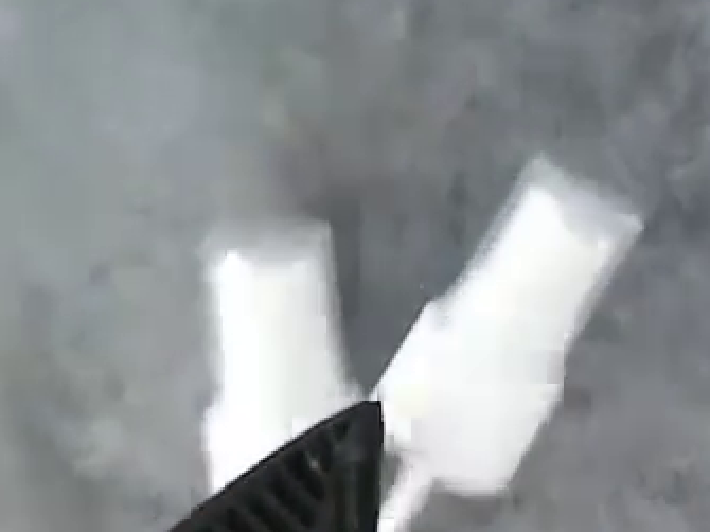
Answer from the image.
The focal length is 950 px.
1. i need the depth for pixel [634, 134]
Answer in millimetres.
Pixel [634, 134] sits 130 millimetres from the camera.
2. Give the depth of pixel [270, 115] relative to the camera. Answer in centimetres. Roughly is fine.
From the lens, pixel [270, 115] is about 14 centimetres away.
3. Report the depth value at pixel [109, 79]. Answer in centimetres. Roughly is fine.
The range from the camera to pixel [109, 79] is 14 centimetres.
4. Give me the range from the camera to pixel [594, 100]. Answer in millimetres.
In camera coordinates, pixel [594, 100] has a depth of 130 millimetres.
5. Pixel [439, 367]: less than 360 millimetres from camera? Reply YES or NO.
YES
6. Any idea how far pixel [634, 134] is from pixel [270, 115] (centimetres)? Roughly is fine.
The distance separating pixel [634, 134] and pixel [270, 115] is roughly 5 centimetres.
